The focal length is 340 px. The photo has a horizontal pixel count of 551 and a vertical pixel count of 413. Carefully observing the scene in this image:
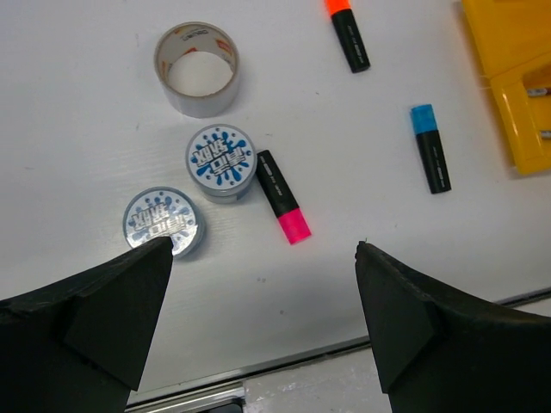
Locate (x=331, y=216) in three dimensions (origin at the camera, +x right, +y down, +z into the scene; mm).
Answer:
(63, 8, 377)

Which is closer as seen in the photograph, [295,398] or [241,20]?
[295,398]

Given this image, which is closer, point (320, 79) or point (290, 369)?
point (290, 369)

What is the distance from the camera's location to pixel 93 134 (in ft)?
1.170

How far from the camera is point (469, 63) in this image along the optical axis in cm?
42.5

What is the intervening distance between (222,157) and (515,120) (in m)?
0.334

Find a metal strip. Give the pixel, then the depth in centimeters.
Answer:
(191,401), 33.3 centimeters

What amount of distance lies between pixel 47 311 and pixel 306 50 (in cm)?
40.0

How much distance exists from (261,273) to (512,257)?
0.300 meters

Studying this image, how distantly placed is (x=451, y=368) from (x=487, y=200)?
15.93 inches

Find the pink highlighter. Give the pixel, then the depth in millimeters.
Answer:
[283, 194], 359 millimeters

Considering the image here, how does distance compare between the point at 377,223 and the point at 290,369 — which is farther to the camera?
the point at 377,223

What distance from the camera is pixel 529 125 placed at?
0.371 meters

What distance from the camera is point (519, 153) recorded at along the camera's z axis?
38.3 cm

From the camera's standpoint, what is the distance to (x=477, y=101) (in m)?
0.419

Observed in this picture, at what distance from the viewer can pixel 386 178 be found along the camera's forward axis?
391 millimetres

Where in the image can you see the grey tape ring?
[199,70]

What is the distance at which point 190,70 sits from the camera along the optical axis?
379 millimetres

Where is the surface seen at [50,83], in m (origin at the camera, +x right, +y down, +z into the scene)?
(-0.241, -0.135, 0.358)

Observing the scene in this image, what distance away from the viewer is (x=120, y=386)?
10.2 centimetres
